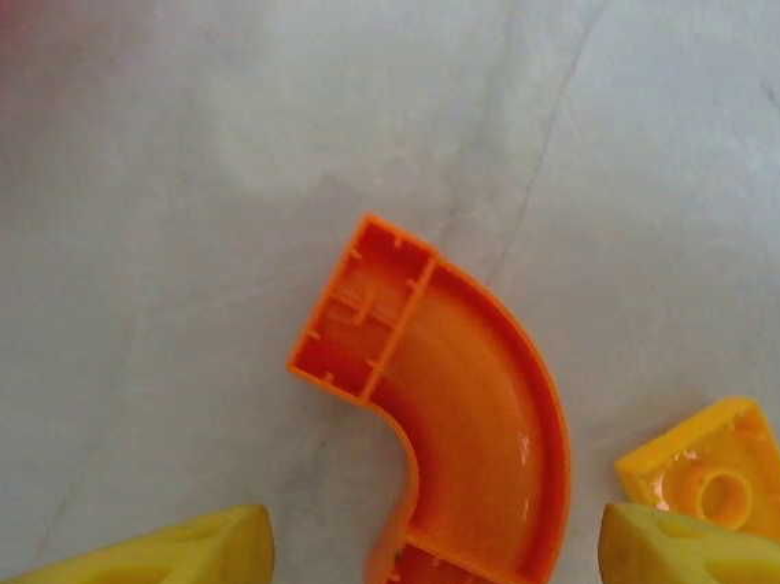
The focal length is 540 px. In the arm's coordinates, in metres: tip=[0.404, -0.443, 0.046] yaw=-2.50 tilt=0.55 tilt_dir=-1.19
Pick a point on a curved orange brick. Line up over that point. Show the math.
Curved orange brick: at (472, 466)
Going straight down, the gripper lands at: (430, 524)
Gap right in the image: about 0.009 m
Gap up in the image: about 0.009 m
Image right, in the arm's axes = (cos(yaw), sin(yaw)) = (cos(-2.50), sin(-2.50)) = (-0.801, -0.598)
Image up, in the arm's axes = (-sin(yaw), cos(yaw)) = (0.598, -0.801)
Move = gap right * image right + gap up * image up = 0.009 * (-0.801, -0.598) + 0.009 * (0.598, -0.801) = (-0.002, -0.013) m
New position = tip + move = (0.404, -0.443) + (-0.002, -0.013) = (0.402, -0.456) m
Length of the move = sqrt((-0.002)^2 + (-0.013)^2) = 0.013 m
Lined up before moving (within 0.02 m)? 0.013 < 0.02, so yes
